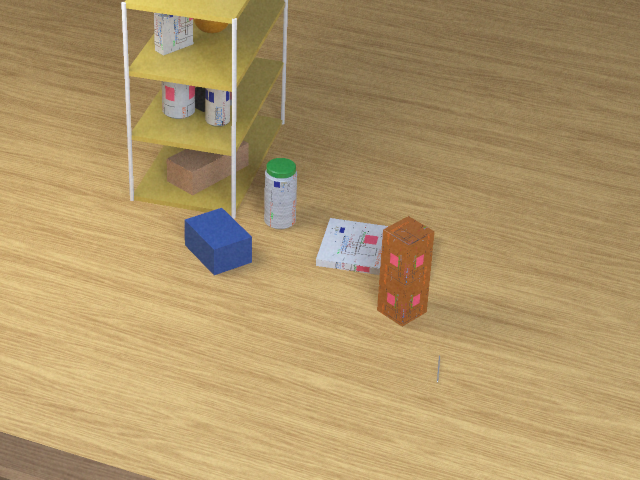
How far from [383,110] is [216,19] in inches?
30.26

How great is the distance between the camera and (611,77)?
387.5 centimetres

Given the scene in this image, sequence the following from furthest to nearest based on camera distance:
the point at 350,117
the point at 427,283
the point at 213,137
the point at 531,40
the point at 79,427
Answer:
the point at 531,40, the point at 350,117, the point at 213,137, the point at 427,283, the point at 79,427

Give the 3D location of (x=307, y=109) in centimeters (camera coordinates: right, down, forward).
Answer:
(-3.0, -31.8, 368.6)

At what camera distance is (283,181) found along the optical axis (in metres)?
3.19

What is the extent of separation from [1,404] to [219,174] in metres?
0.84

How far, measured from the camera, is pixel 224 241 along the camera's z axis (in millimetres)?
3102

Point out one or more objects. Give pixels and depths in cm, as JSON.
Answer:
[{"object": "jar", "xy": [280, 193], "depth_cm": 320.2}]

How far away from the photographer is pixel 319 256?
10.356 feet

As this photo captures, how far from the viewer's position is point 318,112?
144.71 inches

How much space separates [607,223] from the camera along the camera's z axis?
131.01 inches

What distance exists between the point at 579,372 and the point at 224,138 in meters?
0.91

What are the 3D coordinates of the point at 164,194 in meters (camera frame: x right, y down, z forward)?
(-0.343, -0.100, 3.337)

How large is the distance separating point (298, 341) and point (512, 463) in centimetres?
50.5

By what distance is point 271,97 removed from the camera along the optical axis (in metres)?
3.73

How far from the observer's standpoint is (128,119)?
3211 millimetres

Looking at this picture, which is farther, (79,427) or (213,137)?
(213,137)

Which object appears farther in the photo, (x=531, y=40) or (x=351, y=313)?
(x=531, y=40)
